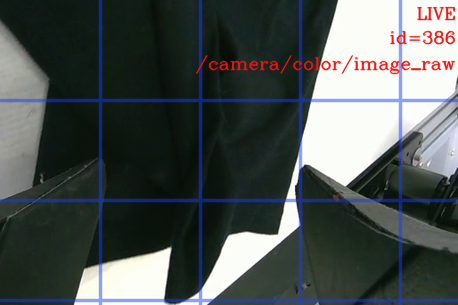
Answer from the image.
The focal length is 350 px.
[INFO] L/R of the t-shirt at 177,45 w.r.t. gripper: Left.
